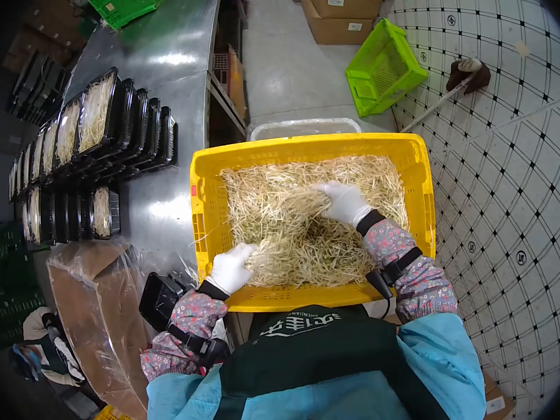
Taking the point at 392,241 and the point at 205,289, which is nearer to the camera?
the point at 392,241

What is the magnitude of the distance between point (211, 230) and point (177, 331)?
0.829 feet

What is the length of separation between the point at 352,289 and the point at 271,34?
1912 millimetres

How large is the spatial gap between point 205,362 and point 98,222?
57.5 centimetres

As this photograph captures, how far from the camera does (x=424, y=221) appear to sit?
0.440 meters

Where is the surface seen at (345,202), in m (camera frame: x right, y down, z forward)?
(0.139, -0.017, 0.444)

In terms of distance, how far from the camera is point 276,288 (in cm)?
57.9

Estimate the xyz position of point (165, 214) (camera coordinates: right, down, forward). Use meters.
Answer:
(-0.342, 0.014, 0.576)

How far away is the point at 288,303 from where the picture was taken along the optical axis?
0.484 m

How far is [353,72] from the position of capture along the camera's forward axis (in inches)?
51.20

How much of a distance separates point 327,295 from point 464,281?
0.919 m

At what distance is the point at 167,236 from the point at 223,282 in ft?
0.914

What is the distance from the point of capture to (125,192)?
0.596 meters

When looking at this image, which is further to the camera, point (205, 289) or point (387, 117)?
point (387, 117)

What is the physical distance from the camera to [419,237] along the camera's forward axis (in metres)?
0.466

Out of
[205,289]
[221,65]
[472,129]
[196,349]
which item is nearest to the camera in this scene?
[196,349]

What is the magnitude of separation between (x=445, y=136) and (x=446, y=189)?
28.5 cm

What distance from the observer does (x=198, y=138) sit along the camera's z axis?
1.865 feet

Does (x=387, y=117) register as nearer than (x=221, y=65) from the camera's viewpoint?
No

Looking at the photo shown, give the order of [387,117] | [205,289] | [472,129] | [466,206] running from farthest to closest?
[387,117]
[466,206]
[472,129]
[205,289]

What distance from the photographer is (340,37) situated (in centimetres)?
118.9

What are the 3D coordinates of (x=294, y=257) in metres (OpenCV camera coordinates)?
(0.042, 0.137, 0.607)

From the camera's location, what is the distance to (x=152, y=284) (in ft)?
1.998
